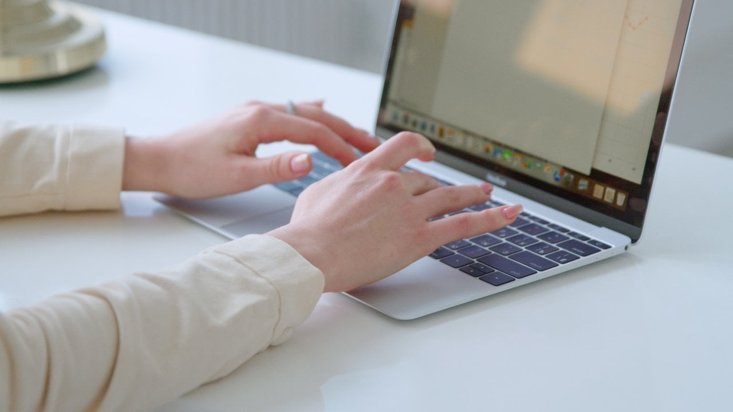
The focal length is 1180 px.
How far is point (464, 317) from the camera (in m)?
0.70
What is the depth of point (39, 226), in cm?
79.8
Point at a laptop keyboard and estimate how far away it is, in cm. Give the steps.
Pixel: (495, 245)
Edge pixels: (275, 184), (606, 248)
Span in pixels = √((606 − 275)² + (248 − 184)²) = 337 px
Actual span ≈ 22.0 cm
Distance from the camera = focal length × actual span ÷ span in pixels = 1180 × 22.0 ÷ 337 = 77.0 cm
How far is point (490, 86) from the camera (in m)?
0.86
